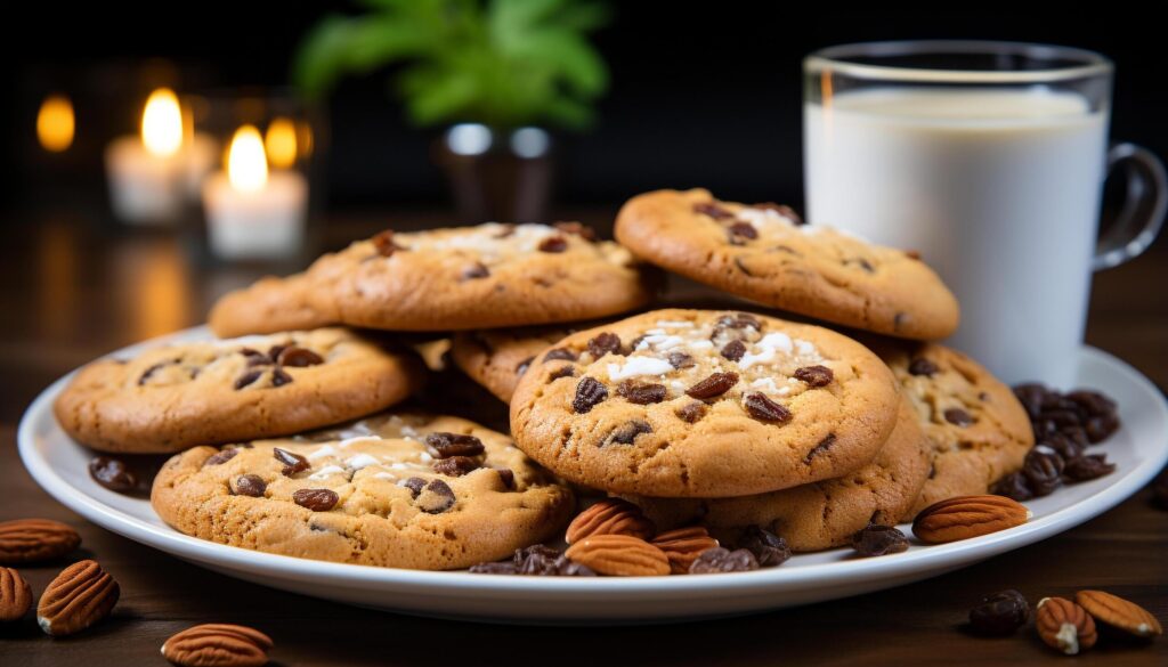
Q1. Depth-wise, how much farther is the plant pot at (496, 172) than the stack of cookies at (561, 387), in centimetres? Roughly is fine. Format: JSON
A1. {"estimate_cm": 32}

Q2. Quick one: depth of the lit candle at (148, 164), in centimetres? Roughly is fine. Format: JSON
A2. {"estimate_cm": 78}

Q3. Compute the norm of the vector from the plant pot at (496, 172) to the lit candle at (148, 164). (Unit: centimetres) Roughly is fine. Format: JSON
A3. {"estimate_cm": 16}

